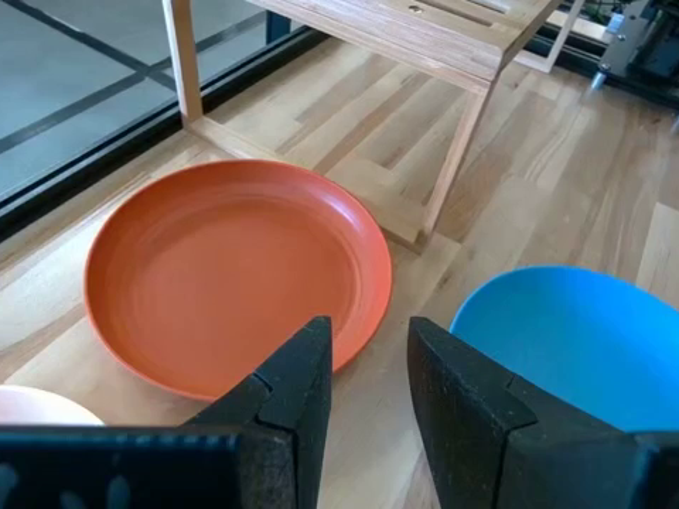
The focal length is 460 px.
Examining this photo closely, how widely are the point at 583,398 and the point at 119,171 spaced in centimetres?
38.9

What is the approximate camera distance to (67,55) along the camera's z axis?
6.763 ft

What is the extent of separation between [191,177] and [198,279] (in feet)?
0.27

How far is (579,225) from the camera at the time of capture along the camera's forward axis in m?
0.41

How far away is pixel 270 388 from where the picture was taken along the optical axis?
0.07 m

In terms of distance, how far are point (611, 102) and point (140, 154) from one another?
21.13 inches

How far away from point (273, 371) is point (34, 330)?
0.28m

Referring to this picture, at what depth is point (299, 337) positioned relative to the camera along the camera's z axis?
0.300ft

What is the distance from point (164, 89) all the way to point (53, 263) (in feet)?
6.18

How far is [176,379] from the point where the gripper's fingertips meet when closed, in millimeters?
196

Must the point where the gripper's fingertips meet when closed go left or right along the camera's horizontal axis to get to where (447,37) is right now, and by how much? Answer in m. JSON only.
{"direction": "right", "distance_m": 0.049}

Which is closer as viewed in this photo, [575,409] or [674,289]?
[575,409]

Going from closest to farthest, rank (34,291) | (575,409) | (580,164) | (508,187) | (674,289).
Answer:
(575,409), (34,291), (674,289), (508,187), (580,164)

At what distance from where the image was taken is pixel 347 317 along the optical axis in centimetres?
30.9

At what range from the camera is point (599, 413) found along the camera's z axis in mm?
288

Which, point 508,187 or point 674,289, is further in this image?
point 508,187

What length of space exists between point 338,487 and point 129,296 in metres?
0.18

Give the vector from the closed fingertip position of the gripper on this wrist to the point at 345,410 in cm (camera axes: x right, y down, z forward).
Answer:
(-0.5, 7.4, 16.6)

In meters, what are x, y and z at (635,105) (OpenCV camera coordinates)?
(0.361, -0.182, 0.560)

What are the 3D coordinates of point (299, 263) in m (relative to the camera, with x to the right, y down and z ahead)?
(-0.030, 0.007, 0.337)

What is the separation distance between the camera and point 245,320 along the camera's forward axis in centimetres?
30.4

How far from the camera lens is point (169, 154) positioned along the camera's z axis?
404mm

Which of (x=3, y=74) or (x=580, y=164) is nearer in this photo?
(x=580, y=164)

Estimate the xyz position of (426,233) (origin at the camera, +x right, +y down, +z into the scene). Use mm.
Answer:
(65, -15, 345)

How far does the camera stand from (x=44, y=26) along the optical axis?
221.4cm

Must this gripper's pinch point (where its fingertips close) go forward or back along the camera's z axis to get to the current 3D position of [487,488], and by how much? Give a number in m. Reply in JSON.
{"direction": "back", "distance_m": 0.043}

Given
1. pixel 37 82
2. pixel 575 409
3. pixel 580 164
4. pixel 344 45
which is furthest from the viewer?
pixel 37 82
